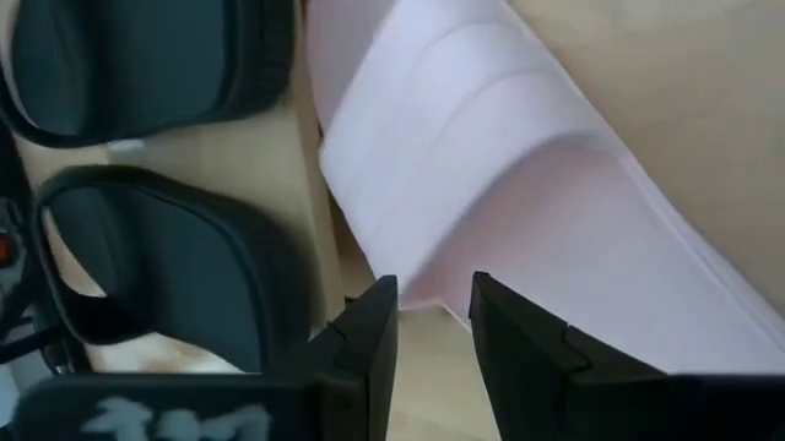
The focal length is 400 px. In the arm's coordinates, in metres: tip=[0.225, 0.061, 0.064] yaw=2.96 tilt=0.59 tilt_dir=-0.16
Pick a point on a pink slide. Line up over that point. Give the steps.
Pink slide: at (488, 181)
Going straight down, the gripper lands at: (512, 216)
Error right in the image ≈ 0.005 m, ignoring height (the point only appears left of the landing spot because of the viewpoint)
Error up in the image ≈ 0.027 m
Image right, in the arm's axes = (cos(yaw), sin(yaw)) = (cos(2.96), sin(2.96)) = (-0.984, 0.181)
Image up, in the arm's axes = (-sin(yaw), cos(yaw)) = (-0.181, -0.984)
Move = error right · image right + error up · image up = 0.005 · (-0.984, 0.181) + 0.027 · (-0.181, -0.984) = (-0.010, -0.026) m
New position = tip + move = (0.225, 0.061) + (-0.010, -0.026) = (0.215, 0.035) m
Length of the move = √((-0.010)² + (-0.026)²) = 0.028 m
Already lined up (within 0.02 m)? 0.028 ≥ 0.02, so no
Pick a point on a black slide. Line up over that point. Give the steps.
Black slide: at (194, 265)
Going straight down, the gripper lands at: (512, 216)
Error right in the image ≈ -0.130 m
Error up in the image ≈ -0.032 m
Image right, in the arm's axes = (cos(yaw), sin(yaw)) = (cos(2.96), sin(2.96)) = (-0.984, 0.181)
Image up, in the arm's axes = (-sin(yaw), cos(yaw)) = (-0.181, -0.984)
Move = error right · image right + error up · image up = -0.130 · (-0.984, 0.181) + (-0.032) · (-0.181, -0.984) = (0.134, 0.008) m
New position = tip + move = (0.225, 0.061) + (0.134, 0.008) = (0.359, 0.069) m
Length of the move = √(0.134² + 0.008²) = 0.134 m
Already lined up (within 0.02 m)? 0.134 ≥ 0.02, so no
